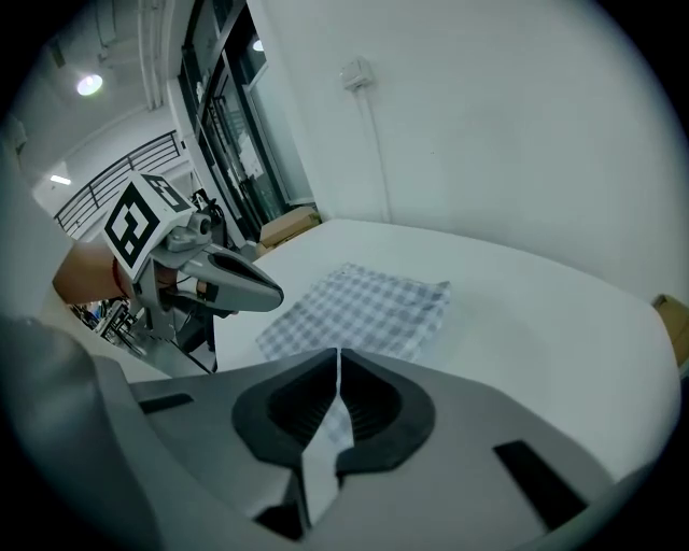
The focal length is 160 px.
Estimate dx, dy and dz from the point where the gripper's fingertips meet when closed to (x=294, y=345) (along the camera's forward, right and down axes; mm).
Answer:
(115, -63, 58)

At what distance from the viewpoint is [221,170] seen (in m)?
2.188

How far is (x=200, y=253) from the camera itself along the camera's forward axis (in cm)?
13.5

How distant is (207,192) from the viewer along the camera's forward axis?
107.91 inches

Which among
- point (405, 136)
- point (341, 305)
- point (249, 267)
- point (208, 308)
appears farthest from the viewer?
point (405, 136)

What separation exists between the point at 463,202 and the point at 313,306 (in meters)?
0.475

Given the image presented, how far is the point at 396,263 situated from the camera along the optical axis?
34.6 cm

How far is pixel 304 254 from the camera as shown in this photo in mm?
510

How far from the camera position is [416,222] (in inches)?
20.31

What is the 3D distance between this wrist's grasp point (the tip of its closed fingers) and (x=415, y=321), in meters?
0.120

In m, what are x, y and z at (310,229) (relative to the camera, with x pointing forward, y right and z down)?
(0.707, -0.139, -0.183)

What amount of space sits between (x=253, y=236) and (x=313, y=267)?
2929 mm

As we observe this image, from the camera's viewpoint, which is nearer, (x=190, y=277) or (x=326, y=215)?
(x=190, y=277)

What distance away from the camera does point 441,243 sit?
1.171ft

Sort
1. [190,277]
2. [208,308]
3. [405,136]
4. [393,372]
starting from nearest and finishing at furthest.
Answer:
[393,372]
[190,277]
[208,308]
[405,136]

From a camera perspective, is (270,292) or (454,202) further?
(454,202)

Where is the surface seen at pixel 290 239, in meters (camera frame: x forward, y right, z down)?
(0.732, -0.241, -0.146)

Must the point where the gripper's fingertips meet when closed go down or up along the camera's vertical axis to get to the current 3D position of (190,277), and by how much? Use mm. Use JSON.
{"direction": "up", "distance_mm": 47}

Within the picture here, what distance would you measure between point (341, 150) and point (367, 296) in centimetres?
56.8

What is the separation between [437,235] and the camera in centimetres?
39.1

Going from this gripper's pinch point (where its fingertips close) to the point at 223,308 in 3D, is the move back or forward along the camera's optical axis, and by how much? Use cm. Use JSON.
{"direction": "forward", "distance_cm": 3.1}

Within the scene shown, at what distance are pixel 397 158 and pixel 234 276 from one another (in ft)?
1.748

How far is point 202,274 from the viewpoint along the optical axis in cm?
11.6

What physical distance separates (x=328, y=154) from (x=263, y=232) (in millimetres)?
472

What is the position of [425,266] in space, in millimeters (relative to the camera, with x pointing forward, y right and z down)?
(309, 171, -9)

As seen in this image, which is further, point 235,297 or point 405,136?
point 405,136

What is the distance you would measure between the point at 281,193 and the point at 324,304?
64.21 inches
